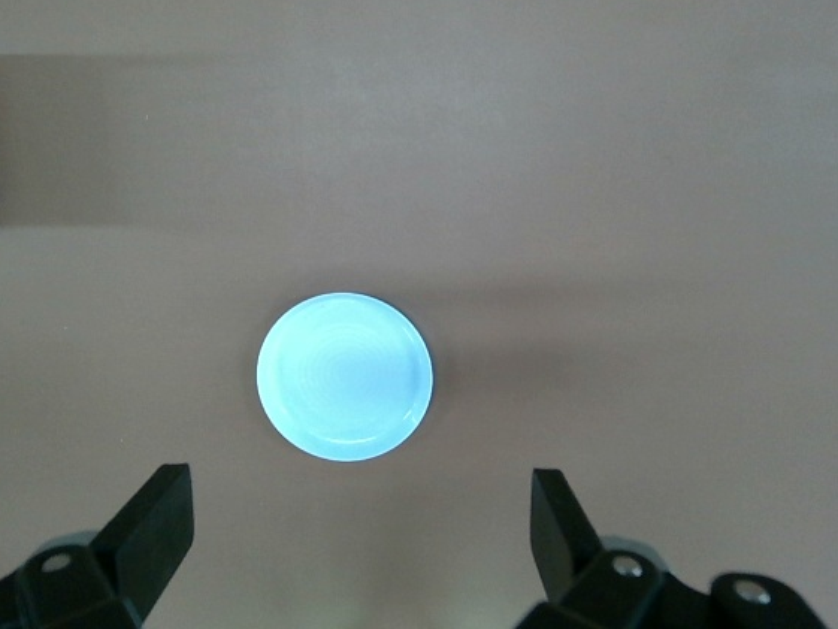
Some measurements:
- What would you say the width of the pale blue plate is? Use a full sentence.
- Measured across, the pale blue plate comes to 18.8 cm.
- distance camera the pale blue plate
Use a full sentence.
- The pale blue plate is at a depth of 62.7 cm.
